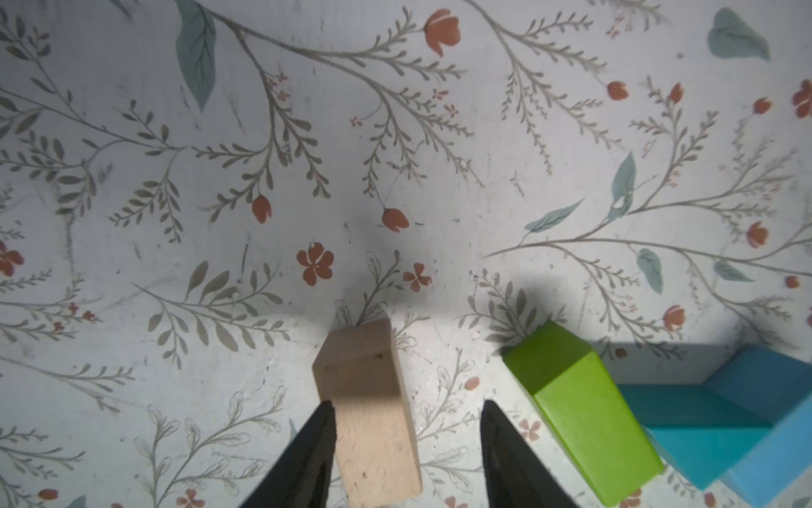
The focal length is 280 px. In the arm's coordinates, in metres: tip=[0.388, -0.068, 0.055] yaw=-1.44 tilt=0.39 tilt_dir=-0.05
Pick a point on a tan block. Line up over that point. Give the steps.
Tan block: pixel (367, 409)
Where the gripper would land: (404, 398)
Gap right in the image ~ -0.014 m
Gap up in the image ~ -0.003 m
Image right, in the arm's axes = (cos(yaw), sin(yaw)) = (cos(-1.44), sin(-1.44)) = (0.130, -0.991)
Image up, in the arm's axes = (-sin(yaw), cos(yaw)) = (0.991, 0.130)
Move = gap right * image right + gap up * image up = -0.014 * (0.130, -0.991) + (-0.003) * (0.991, 0.130) = (-0.005, 0.013) m
Target = tip + move = (0.388, -0.068) + (-0.005, 0.013) = (0.383, -0.055) m
Distance to move = sqrt((-0.005)**2 + 0.013**2) = 0.014 m
Lined up already (within 0.02 m)? 0.014 < 0.02, so yes
